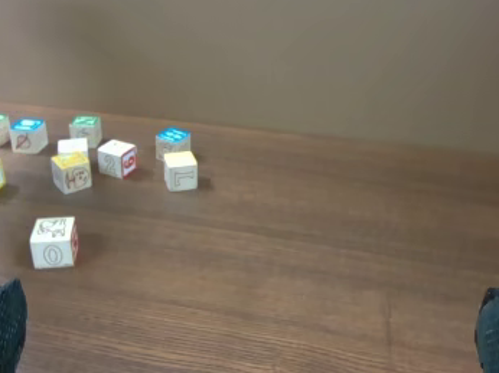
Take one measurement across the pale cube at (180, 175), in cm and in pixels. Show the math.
True span ≈ 3.9 cm
Edge pixels: (180, 153), (180, 190)
Span in the image = 190 - 153 = 37 px
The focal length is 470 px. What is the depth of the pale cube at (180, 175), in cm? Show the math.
Depth = focal length × true span / span in the image = 470 × 3.9 / 37 = 49.5 cm
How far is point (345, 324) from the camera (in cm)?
33.5
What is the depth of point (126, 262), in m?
0.38
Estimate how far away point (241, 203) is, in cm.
47.0
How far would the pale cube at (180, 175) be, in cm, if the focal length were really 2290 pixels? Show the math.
Depth = focal length × true span / span in the image = 2290 × 3.9 / 37 = 241.4 cm
